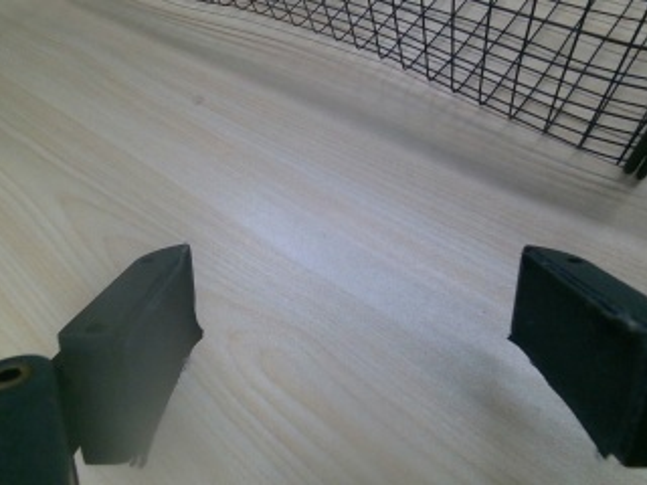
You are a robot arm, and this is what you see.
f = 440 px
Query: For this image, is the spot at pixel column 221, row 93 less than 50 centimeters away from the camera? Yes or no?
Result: yes
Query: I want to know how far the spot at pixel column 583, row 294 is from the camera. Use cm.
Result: about 7.9 centimeters
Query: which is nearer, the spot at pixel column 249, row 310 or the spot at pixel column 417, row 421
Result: the spot at pixel column 417, row 421
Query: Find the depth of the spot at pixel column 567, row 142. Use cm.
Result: about 16.0 centimeters
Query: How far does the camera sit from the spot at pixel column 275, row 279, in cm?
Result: about 16.5 centimeters
